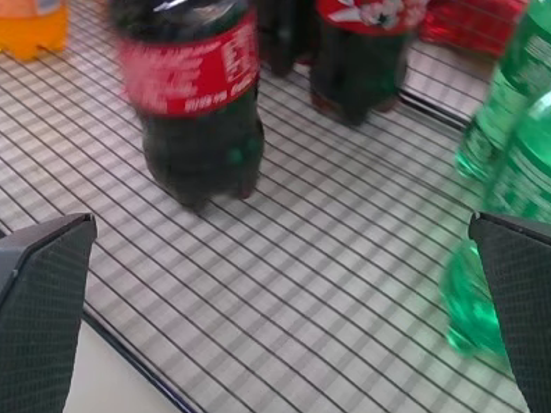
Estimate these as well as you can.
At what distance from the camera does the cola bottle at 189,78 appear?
Approximately 8.9 inches.
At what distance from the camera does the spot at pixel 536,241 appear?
Approximately 3.4 inches.
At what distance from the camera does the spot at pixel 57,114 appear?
Approximately 13.6 inches.
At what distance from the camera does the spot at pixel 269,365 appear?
Approximately 9.5 inches.
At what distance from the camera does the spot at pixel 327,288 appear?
Approximately 10.8 inches.
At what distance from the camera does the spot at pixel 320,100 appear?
Approximately 14.1 inches.
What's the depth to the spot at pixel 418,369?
Approximately 9.8 inches.
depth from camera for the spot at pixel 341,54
Approximately 12.8 inches.
